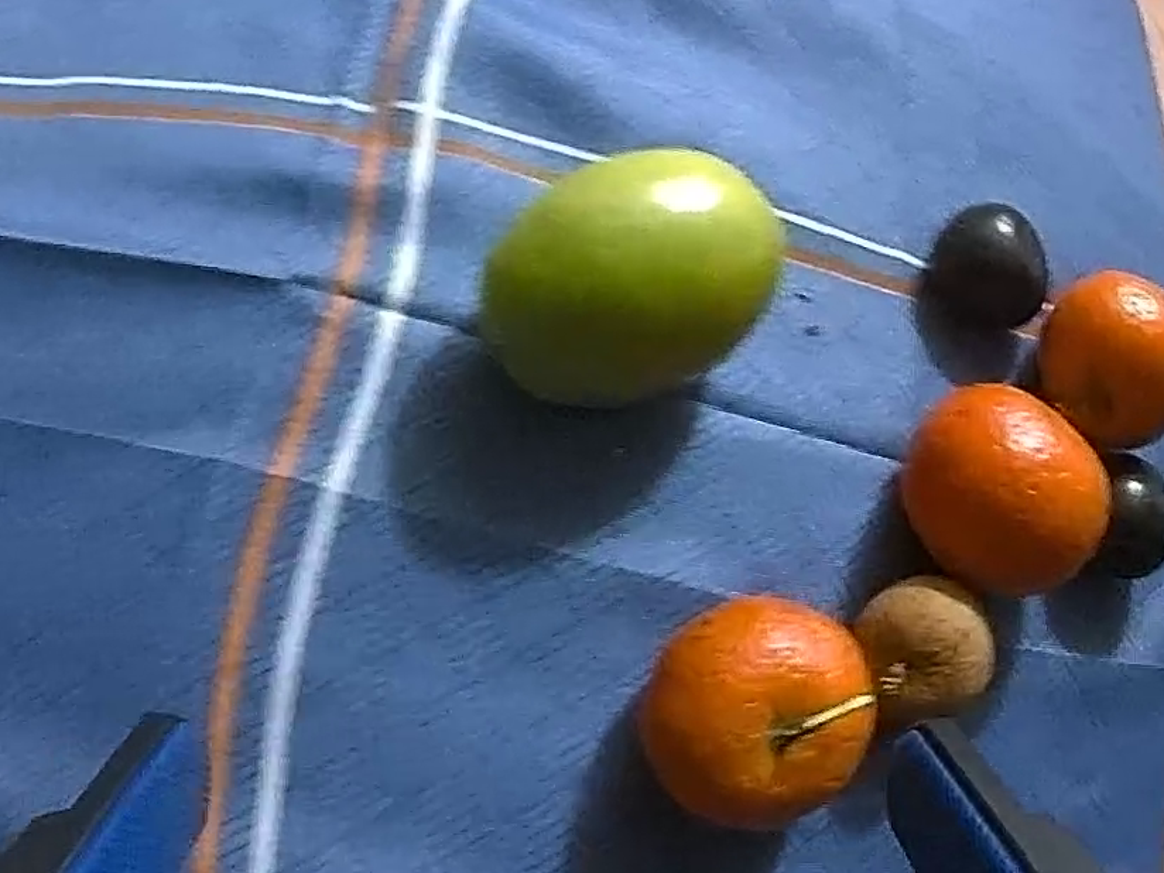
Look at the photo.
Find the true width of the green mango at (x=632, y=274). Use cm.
5.1 cm.
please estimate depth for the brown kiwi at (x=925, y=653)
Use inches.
5.1 in.
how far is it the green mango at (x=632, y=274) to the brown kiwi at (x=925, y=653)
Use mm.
77 mm.
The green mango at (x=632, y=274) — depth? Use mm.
125 mm.
